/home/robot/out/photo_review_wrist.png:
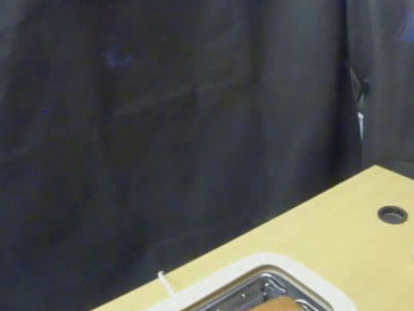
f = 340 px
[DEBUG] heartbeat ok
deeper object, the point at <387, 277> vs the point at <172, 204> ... the point at <172, 204>
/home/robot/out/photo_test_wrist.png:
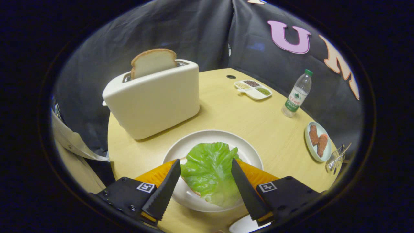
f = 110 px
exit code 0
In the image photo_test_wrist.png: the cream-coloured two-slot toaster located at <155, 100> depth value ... 18 cm
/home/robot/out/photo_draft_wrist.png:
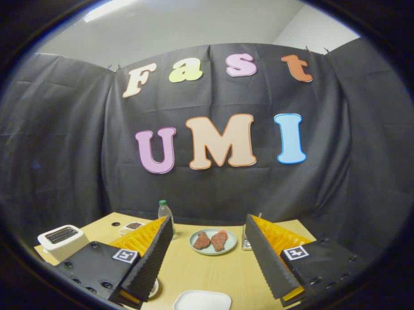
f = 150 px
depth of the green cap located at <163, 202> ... 57 cm
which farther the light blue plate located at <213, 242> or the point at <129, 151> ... the point at <129, 151>
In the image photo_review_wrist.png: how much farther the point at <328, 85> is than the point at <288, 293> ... 52 cm
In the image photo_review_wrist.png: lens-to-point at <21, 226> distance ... 60 cm
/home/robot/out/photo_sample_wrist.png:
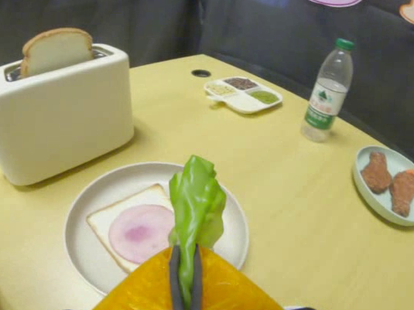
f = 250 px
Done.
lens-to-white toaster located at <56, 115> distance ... 27 cm
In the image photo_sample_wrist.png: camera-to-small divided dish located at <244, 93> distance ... 57 cm
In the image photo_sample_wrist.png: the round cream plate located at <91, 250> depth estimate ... 24 cm
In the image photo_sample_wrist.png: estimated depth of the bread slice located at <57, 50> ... 24 cm
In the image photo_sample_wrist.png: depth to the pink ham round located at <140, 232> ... 25 cm
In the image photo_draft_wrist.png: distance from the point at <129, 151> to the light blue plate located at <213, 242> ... 80 cm
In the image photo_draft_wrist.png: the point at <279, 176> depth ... 72 cm
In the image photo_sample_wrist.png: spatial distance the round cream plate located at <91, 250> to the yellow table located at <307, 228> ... 28 cm
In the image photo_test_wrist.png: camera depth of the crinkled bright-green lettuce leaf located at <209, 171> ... 13 cm
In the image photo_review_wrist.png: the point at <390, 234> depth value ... 48 cm
